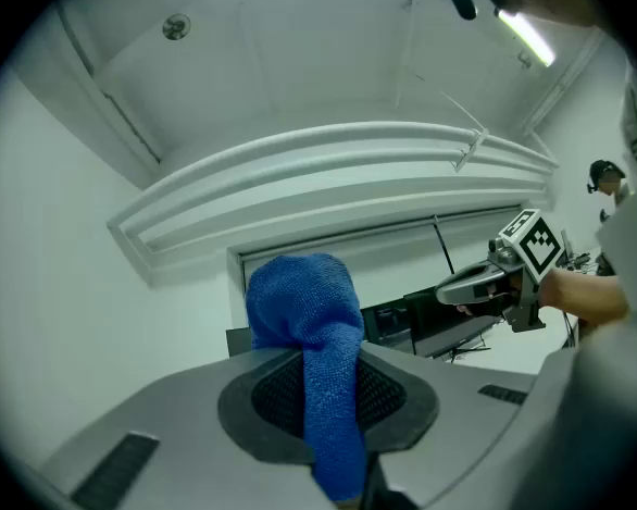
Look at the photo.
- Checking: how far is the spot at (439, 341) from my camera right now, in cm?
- 72.7 centimetres from the camera.
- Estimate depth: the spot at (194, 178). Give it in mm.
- I'd estimate 747 millimetres.
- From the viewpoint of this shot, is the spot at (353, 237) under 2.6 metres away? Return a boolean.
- true
